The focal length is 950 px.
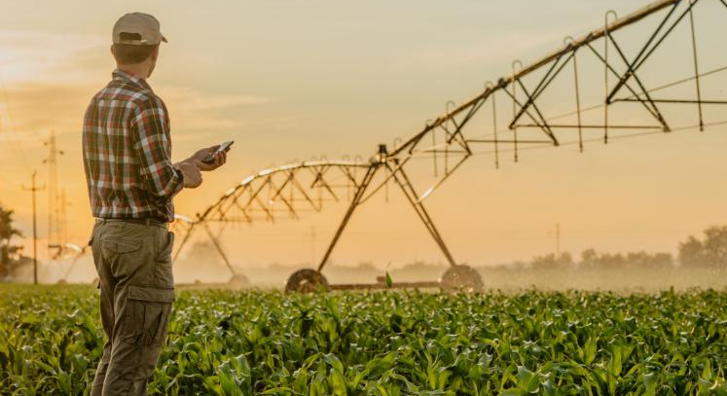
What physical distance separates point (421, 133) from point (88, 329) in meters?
12.8

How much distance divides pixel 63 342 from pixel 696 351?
5775 mm

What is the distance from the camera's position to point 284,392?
658 centimetres

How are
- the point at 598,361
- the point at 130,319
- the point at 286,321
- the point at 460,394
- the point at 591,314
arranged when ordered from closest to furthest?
the point at 130,319 → the point at 460,394 → the point at 598,361 → the point at 286,321 → the point at 591,314

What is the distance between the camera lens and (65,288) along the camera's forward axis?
1459 inches

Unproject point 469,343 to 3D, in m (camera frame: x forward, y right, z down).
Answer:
(8.01, 0.89, 1.23)

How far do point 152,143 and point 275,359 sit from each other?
3.62 metres

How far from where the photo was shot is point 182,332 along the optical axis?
10460 millimetres

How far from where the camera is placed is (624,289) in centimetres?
2008

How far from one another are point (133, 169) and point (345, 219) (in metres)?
16.5

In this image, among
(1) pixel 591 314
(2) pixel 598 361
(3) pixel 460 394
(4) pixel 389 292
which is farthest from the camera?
(4) pixel 389 292

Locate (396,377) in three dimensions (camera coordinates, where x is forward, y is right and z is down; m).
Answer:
(6.22, 0.22, 1.17)

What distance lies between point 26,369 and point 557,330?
4.82 meters

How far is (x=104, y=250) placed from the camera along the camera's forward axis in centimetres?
557

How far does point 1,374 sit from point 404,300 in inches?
287

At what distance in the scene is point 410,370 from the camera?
22.7 ft

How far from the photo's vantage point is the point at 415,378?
687cm

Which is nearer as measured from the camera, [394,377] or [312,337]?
[394,377]

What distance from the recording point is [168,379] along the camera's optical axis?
741 centimetres

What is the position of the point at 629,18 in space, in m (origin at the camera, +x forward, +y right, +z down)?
(14.31, 3.98, -2.69)

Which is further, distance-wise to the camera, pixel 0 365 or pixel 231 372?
pixel 0 365

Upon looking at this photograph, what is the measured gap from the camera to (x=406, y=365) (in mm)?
7388

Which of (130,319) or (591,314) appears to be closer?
(130,319)
